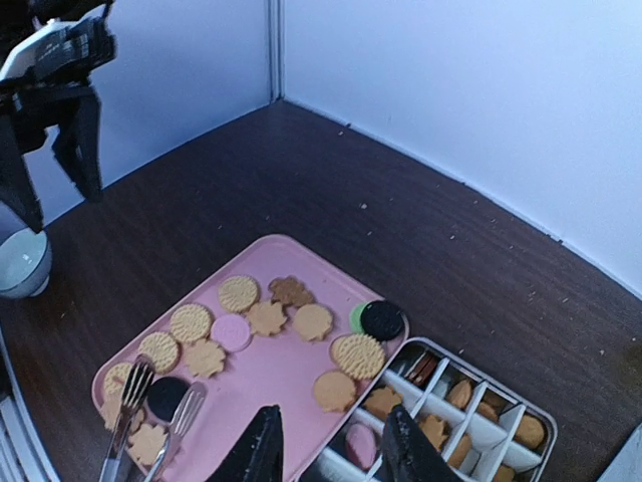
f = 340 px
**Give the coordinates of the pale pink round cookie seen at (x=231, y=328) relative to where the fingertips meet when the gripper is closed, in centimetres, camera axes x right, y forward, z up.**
(-10.3, 25.4, -4.2)

